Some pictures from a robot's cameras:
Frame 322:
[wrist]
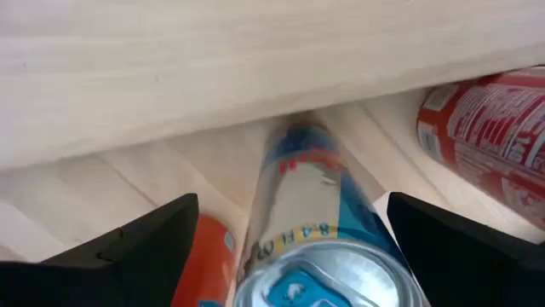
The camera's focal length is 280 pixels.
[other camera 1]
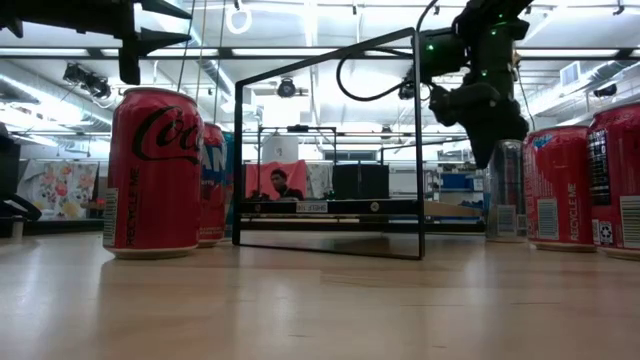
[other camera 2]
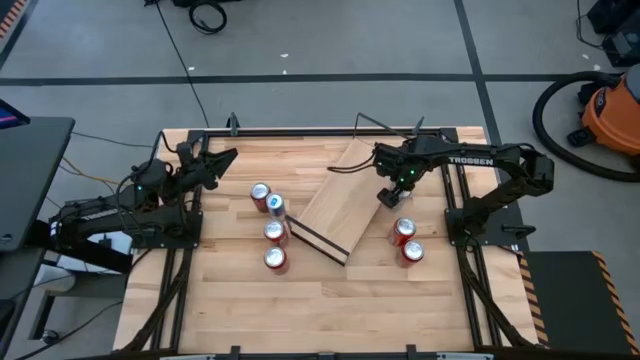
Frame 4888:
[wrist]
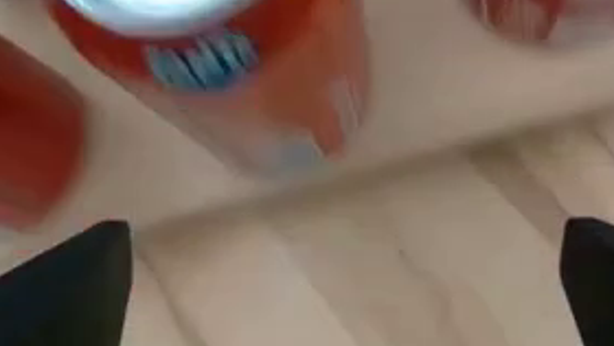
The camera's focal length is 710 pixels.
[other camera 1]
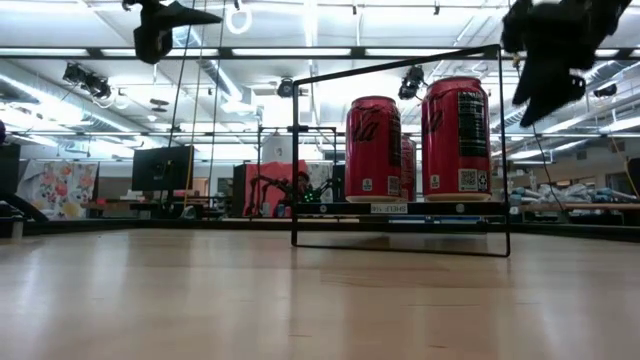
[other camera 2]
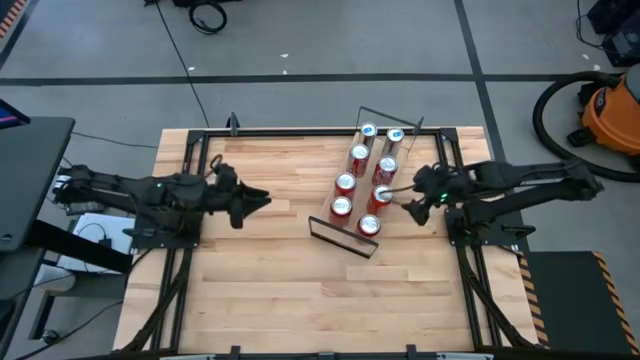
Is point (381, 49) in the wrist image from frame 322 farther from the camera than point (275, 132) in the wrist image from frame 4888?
No

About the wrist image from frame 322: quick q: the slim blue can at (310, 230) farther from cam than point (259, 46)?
No

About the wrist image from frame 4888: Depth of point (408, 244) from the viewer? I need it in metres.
0.273 meters

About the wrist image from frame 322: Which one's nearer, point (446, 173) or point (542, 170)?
Point (542, 170)

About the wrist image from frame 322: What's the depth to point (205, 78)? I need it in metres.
0.147 meters

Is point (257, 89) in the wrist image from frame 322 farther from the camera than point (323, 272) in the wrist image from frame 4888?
No

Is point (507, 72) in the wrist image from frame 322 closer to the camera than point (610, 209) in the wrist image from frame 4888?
Yes

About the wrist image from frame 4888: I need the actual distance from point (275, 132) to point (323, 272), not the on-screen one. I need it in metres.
0.104 meters

